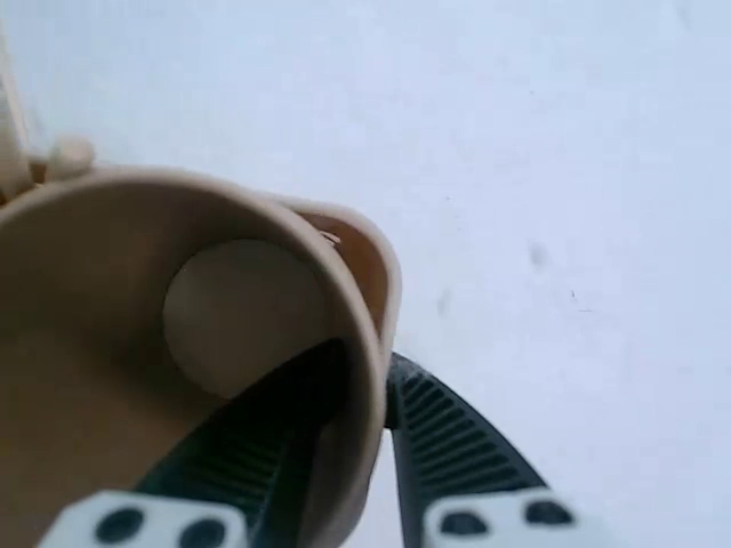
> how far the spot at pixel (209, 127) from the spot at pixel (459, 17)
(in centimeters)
Roughly 14.1 cm in a straight line.
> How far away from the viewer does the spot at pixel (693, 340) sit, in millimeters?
About 283 mm.
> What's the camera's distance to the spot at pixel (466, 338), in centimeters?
Approximately 26.4 cm.
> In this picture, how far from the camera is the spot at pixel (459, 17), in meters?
Looks like 0.271 m.
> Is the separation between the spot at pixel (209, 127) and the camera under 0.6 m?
yes
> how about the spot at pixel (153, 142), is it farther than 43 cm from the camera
no
